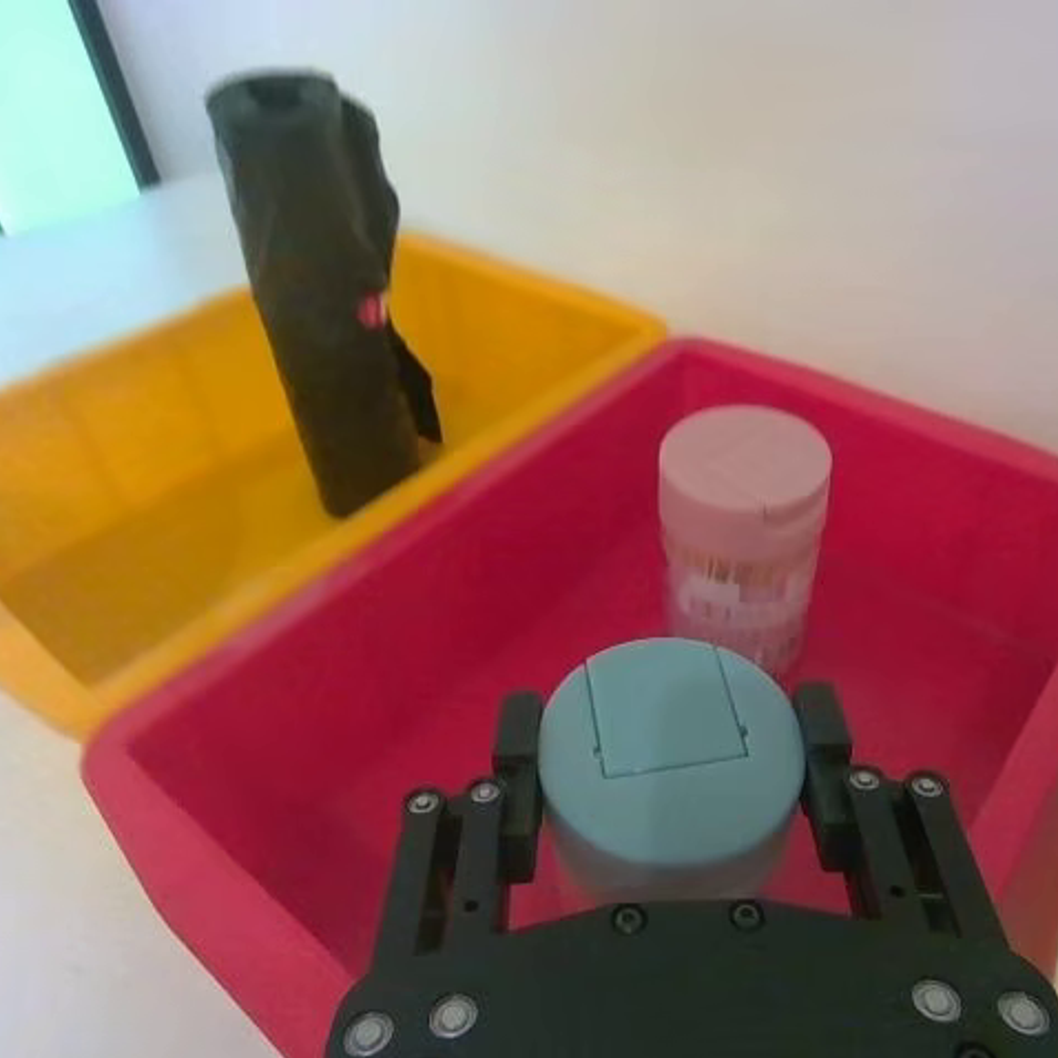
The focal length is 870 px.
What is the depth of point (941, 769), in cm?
26.3
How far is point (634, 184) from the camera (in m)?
0.41
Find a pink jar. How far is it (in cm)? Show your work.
Location: (747, 470)
Endpoints: (663, 530), (818, 545)
Apparent span = √((818 - 663)² + (545 - 530)²) = 156 px
Actual span ≈ 4.4 cm
Distance = focal length · actual span / apparent span = 870 · 4.4 / 156 = 24.5 cm
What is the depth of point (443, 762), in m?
0.27
